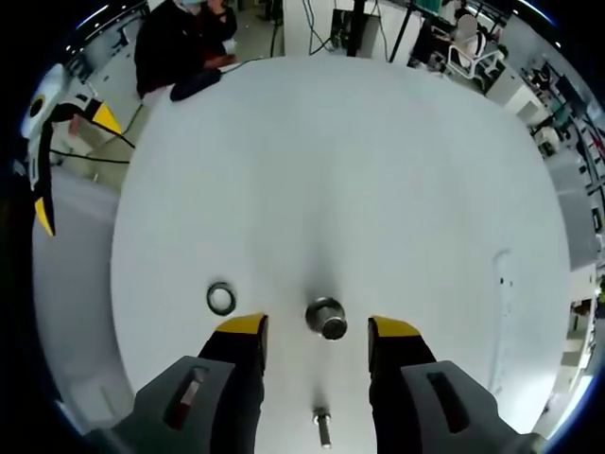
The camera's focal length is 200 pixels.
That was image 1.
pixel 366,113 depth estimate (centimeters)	24.8
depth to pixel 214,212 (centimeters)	20.4
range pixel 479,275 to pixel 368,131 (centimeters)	24.6
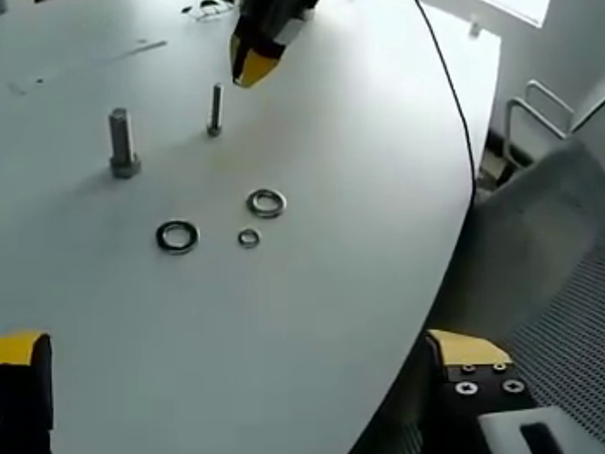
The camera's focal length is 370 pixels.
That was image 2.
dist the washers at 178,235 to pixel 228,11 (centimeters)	75.2
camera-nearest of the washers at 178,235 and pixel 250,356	pixel 250,356
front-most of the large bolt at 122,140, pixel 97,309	pixel 97,309
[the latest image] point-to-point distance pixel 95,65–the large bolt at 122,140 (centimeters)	30.1
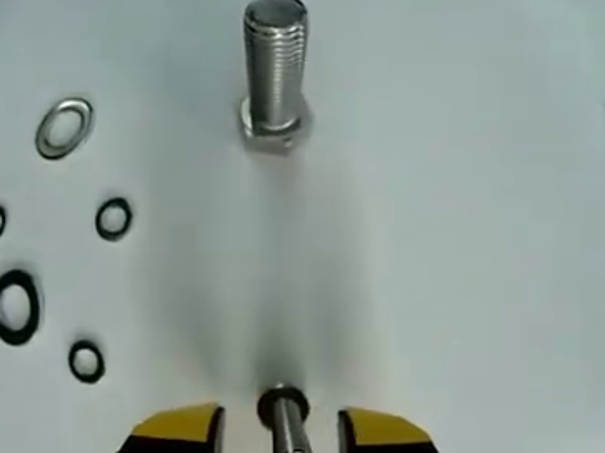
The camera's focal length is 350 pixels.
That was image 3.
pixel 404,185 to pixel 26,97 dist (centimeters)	20.8
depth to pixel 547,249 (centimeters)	15.1
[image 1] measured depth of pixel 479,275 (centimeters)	19.2
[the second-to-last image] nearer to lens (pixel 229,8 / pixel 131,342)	pixel 131,342
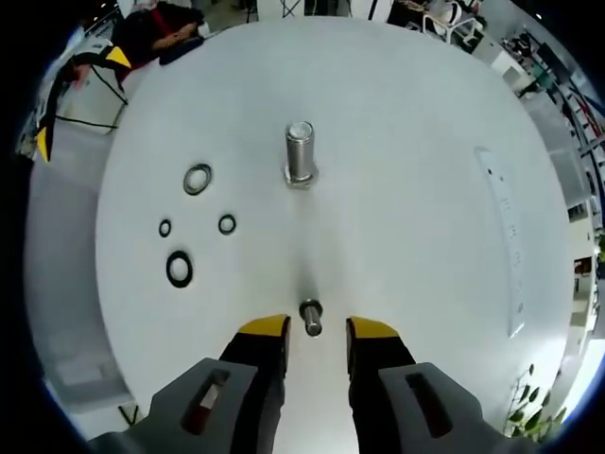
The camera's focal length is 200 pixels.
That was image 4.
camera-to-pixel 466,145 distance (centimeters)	20.1
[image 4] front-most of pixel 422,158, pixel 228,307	pixel 228,307
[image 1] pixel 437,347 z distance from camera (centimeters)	17.0
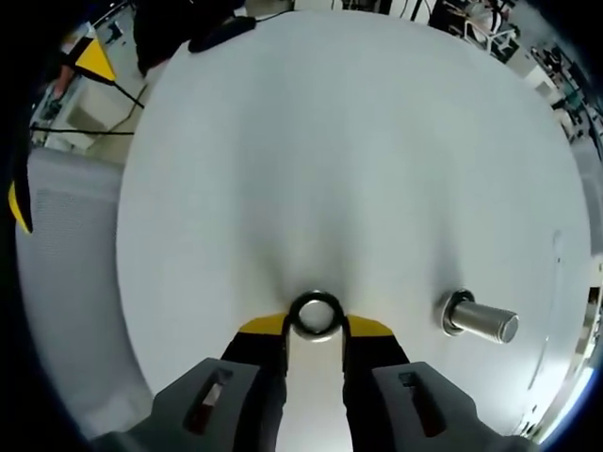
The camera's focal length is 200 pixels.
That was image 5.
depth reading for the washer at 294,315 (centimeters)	11.8
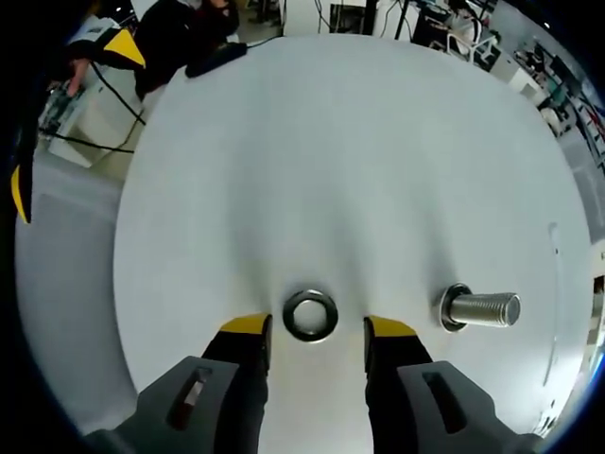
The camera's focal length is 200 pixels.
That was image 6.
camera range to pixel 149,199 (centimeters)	14.8
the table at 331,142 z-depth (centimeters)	15.5
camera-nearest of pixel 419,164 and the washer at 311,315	washer at 311,315
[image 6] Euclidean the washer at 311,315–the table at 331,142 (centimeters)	13.3
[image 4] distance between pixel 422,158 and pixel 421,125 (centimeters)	5.5
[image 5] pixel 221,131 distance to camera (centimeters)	14.2
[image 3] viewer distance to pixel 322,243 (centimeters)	14.0
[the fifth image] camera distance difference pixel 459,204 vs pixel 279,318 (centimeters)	3.0
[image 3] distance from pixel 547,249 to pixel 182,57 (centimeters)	20.8
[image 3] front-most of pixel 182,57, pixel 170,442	pixel 170,442
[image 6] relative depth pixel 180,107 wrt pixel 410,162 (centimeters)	3.4
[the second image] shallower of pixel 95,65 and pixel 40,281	pixel 40,281
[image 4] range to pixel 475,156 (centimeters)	19.8
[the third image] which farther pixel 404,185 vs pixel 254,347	pixel 404,185
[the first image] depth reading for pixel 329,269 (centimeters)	19.3
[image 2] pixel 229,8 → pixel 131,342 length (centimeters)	87.9
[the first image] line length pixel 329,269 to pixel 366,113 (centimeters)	22.3
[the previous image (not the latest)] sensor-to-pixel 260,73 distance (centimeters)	15.0
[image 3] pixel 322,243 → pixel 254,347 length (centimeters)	4.8
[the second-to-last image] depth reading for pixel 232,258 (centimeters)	12.8
